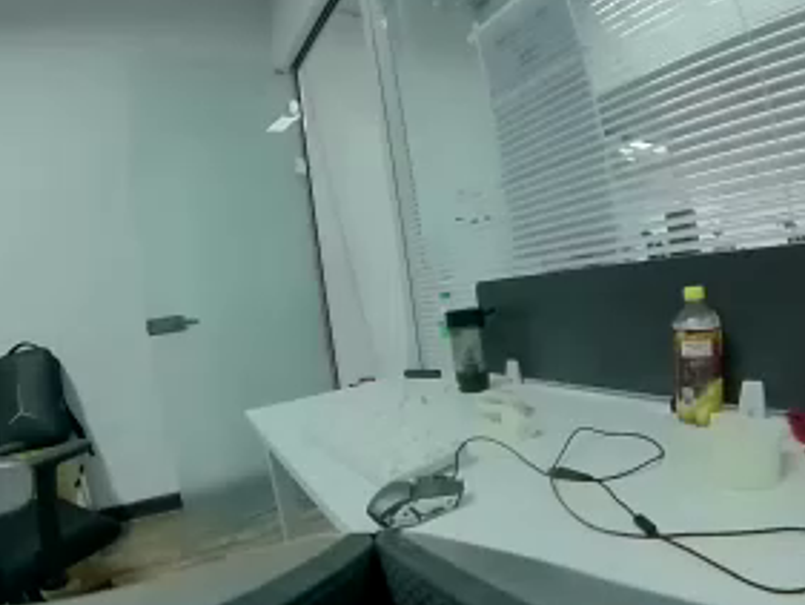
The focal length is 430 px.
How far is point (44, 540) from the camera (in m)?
0.941
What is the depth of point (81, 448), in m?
1.111
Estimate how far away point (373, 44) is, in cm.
139.8
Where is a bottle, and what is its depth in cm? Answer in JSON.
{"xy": [697, 325], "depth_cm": 53.7}
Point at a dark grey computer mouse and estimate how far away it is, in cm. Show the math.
Pixel: (405, 503)
Edges: (367, 510), (463, 491)
Size in the image = sqrt((463 - 367)^2 + (510 - 491)^2) = 98 px
True size: about 11.0 cm
Depth = focal length * true size / size in the image = 430 * 11.0 / 98 = 48.3 cm
